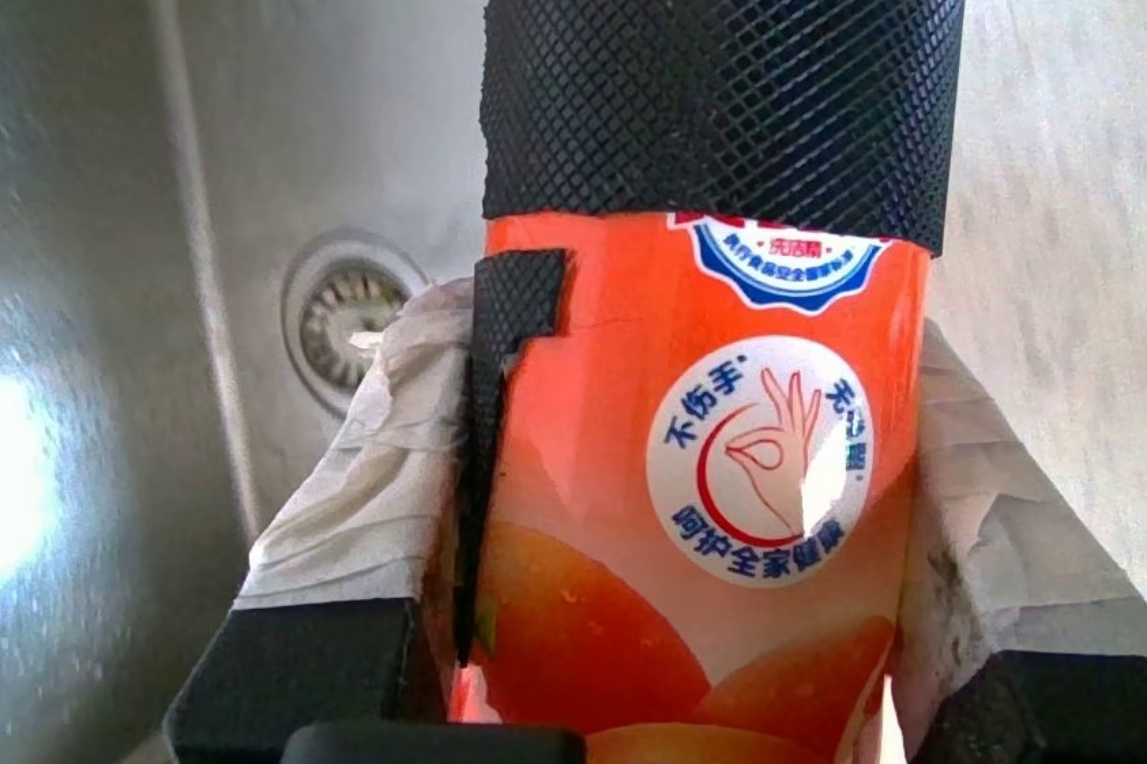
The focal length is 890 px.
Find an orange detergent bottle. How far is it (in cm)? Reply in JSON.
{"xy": [702, 511], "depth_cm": 9.5}
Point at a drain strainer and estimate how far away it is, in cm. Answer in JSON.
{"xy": [356, 279], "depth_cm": 51.8}
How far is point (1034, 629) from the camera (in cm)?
8.5
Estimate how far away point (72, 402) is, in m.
0.480
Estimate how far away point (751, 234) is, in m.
0.093
